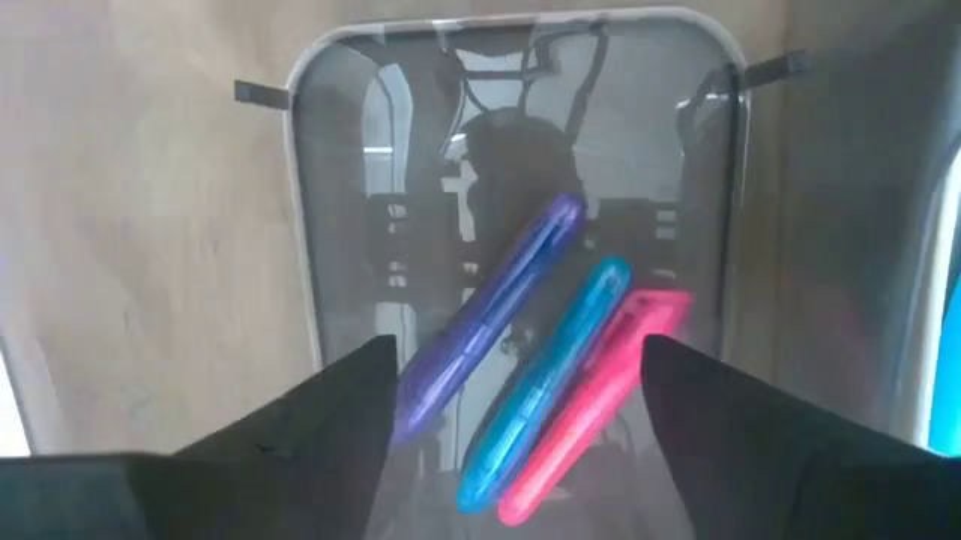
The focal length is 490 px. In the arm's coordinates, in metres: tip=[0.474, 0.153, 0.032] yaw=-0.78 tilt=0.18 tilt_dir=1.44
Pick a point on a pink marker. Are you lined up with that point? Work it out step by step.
Pink marker: pixel (589, 404)
Spot straight below the gripper: (526, 311)
Gap right in the picture ~ 0.018 m
Gap up in the picture ~ -0.021 m
Picture right, in the arm's axes = (cos(yaw), sin(yaw)) = (cos(-0.78), sin(-0.78)) = (0.711, -0.703)
Picture up, in the arm's axes = (-sin(yaw), cos(yaw)) = (0.703, 0.711)
Move = gap right * picture right + gap up * picture up = 0.018 * (0.711, -0.703) + (-0.021) * (0.703, 0.711) = (-0.002, -0.028) m
New position = tip + move = (0.474, 0.153) + (-0.002, -0.028) = (0.472, 0.125) m
Distance to move = sqrt((-0.002)**2 + (-0.028)**2) = 0.028 m
Lined up (within 0.02 m)? 0.028 >= 0.02, so no
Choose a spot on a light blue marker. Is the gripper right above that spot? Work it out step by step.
Light blue marker: pixel (544, 381)
Spot straight below the gripper: (526, 311)
Gap right in the picture ~ 0.006 m
Gap up in the picture ~ -0.016 m
Picture right, in the arm's axes = (cos(yaw), sin(yaw)) = (cos(-0.78), sin(-0.78)) = (0.711, -0.703)
Picture up, in the arm's axes = (-sin(yaw), cos(yaw)) = (0.703, 0.711)
Move = gap right * picture right + gap up * picture up = 0.006 * (0.711, -0.703) + (-0.016) * (0.703, 0.711) = (-0.007, -0.016) m
New position = tip + move = (0.474, 0.153) + (-0.007, -0.016) = (0.467, 0.137) m
Distance to move = sqrt((-0.007)**2 + (-0.016)**2) = 0.017 m
Lined up (within 0.02 m)? 0.017 < 0.02, so yes
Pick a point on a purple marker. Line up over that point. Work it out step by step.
Purple marker: pixel (488, 317)
Spot straight below the gripper: (526, 311)
Gap right in the picture ~ -0.009 m
Gap up in the picture ~ 0.002 m
Picture right, in the arm's axes = (cos(yaw), sin(yaw)) = (cos(-0.78), sin(-0.78)) = (0.711, -0.703)
Picture up, in the arm's axes = (-sin(yaw), cos(yaw)) = (0.703, 0.711)
Move = gap right * picture right + gap up * picture up = -0.009 * (0.711, -0.703) + 0.002 * (0.703, 0.711) = (-0.005, 0.008) m
New position = tip + move = (0.474, 0.153) + (-0.005, 0.008) = (0.469, 0.161) m
Distance to move = sqrt((-0.005)**2 + 0.008**2) = 0.009 m
Already lined up (within 0.02 m)? 0.009 < 0.02, so yes
